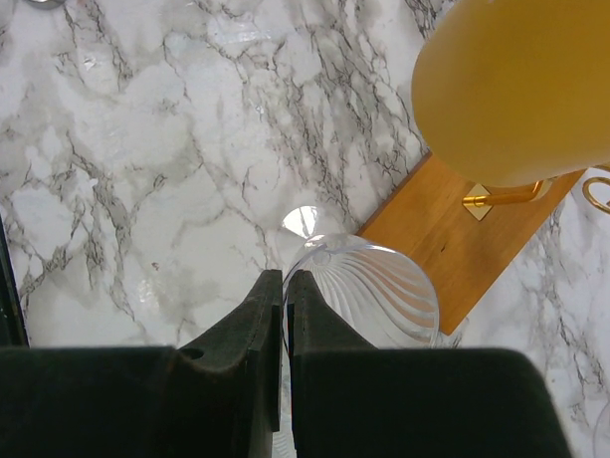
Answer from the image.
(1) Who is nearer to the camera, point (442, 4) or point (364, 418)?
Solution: point (364, 418)
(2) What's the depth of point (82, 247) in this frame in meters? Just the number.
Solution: 0.31
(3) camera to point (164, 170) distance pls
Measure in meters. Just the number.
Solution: 0.32
